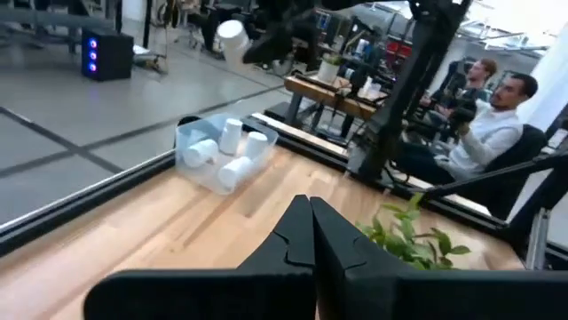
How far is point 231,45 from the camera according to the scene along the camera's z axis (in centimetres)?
41.5

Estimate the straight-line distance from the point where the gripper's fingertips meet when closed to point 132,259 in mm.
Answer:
337

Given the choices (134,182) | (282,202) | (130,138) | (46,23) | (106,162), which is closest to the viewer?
(134,182)

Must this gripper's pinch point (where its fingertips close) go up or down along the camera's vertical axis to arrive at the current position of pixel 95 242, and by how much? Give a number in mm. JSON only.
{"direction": "down", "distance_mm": 82}

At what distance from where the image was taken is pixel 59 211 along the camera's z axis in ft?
1.20

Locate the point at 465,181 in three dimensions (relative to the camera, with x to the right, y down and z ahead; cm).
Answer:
(43.7, 4.7, 69.4)

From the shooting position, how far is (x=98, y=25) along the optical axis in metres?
3.45

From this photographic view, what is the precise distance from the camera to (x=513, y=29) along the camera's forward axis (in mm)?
3965

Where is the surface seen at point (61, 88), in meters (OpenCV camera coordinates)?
(-2.270, -0.747, 2.875)

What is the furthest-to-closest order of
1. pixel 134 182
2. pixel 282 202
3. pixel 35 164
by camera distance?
pixel 35 164, pixel 282 202, pixel 134 182

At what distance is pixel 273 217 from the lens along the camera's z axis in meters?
0.52

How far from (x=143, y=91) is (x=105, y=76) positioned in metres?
0.46

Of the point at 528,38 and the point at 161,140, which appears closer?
the point at 161,140

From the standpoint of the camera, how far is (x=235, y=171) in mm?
528

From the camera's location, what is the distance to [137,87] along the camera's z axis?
350.7cm

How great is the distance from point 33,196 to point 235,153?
5.049 feet

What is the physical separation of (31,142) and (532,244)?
2.70m

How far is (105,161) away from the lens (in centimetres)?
204.4

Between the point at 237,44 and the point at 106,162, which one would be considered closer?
the point at 237,44

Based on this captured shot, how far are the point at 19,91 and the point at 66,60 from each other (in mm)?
1300

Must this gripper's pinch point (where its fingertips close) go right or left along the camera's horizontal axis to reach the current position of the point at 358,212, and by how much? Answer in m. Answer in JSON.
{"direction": "right", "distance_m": 0.146}

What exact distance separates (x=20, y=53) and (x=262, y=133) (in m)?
4.24

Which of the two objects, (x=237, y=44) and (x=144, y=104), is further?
(x=144, y=104)

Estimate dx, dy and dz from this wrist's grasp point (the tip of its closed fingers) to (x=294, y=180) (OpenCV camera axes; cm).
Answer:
(0.9, 2.2, 55.9)

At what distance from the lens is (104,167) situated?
6.450ft

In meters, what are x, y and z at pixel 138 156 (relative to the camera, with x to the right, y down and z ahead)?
(-1.143, -0.043, 2.223)

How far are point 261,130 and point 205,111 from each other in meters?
3.00
